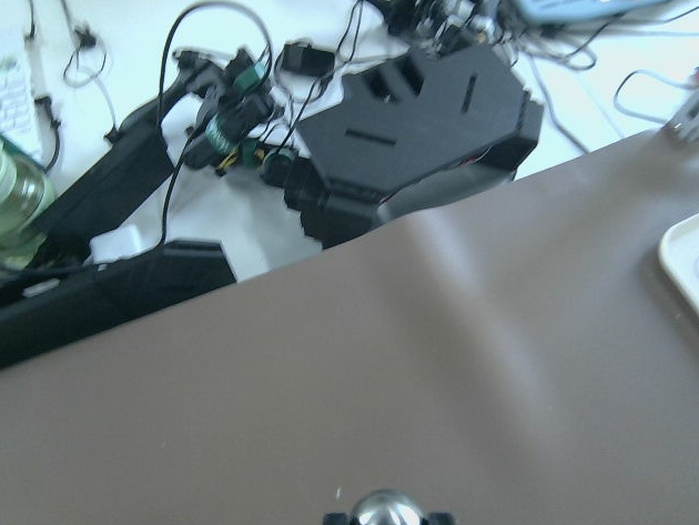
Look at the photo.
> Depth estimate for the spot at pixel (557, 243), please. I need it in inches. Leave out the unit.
18.0
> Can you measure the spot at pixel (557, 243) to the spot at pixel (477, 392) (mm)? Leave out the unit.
154
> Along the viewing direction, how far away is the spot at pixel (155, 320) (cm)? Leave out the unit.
43.0
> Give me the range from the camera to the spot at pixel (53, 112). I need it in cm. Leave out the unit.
61.8
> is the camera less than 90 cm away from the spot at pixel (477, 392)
Yes
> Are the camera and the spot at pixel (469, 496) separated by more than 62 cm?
No
